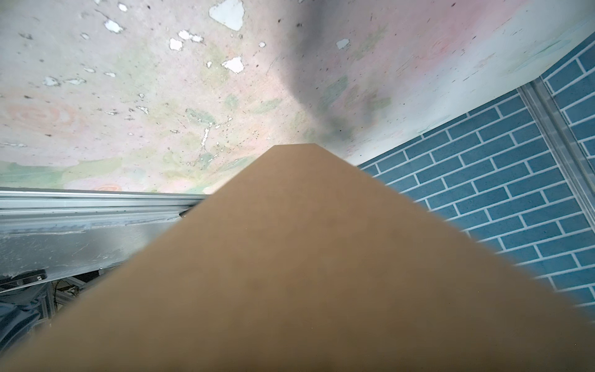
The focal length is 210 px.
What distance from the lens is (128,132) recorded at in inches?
7.24

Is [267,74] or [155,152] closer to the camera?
[267,74]

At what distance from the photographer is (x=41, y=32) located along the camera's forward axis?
10.3cm

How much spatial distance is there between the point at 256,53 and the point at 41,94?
137 mm

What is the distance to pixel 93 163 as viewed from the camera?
20.3cm

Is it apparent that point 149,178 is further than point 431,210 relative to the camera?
No

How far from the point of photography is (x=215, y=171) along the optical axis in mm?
326

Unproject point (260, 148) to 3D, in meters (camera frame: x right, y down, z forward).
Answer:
(-0.044, -0.075, 0.310)

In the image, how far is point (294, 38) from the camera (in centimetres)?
15.9

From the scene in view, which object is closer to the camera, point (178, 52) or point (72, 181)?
point (178, 52)

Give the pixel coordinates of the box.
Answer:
(290, 258)

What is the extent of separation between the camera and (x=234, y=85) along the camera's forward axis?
0.584 feet

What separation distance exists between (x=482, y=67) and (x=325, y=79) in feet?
1.005

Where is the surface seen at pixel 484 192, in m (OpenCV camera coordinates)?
(0.574, -0.030, 0.612)

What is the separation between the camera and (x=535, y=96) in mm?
555

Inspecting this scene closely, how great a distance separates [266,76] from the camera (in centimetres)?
18.4

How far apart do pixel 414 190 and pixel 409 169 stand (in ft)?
0.222

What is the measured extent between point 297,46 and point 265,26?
34 mm
